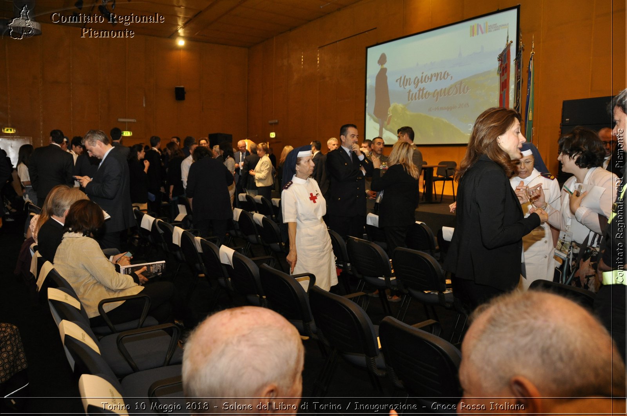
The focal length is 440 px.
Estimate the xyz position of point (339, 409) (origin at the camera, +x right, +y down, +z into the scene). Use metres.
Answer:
(0.15, 1.16, 2.53)

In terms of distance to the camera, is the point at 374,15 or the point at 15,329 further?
the point at 374,15

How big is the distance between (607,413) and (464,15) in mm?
9931

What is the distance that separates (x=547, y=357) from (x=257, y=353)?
53 cm

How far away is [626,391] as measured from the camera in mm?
759

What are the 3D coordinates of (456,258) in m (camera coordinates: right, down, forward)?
(0.74, 0.26, 2.26)

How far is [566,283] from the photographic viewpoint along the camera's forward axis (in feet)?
10.5

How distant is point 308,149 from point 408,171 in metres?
1.11

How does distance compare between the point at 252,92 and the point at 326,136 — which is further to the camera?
the point at 252,92

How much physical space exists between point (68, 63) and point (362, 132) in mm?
9768

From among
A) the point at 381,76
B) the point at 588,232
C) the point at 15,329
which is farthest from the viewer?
the point at 381,76

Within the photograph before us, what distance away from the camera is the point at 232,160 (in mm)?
8898

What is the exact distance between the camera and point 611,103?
6.01 feet

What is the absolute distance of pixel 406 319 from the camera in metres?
3.98

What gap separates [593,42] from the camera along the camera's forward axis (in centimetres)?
718

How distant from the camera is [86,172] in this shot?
6152mm

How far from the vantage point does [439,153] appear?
10.1 meters

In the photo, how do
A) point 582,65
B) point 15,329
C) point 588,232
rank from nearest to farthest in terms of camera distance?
point 15,329 → point 588,232 → point 582,65

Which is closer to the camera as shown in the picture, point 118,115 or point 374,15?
point 374,15

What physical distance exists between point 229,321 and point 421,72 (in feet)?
33.3

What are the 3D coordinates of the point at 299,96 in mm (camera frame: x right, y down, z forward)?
(-437, -3626, 14250)

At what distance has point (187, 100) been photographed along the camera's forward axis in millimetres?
15797

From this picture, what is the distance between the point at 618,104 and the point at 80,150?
8.35 m
